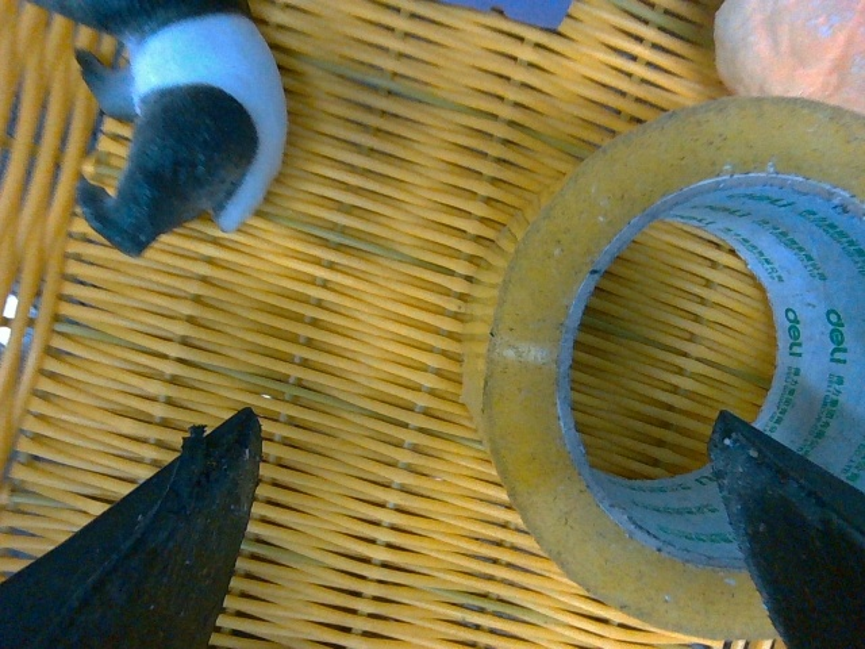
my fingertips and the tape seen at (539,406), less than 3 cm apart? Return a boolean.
true
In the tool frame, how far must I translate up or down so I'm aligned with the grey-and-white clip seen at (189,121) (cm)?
up 5.0
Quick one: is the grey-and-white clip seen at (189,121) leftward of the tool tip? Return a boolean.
true
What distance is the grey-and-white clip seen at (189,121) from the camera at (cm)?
10.8
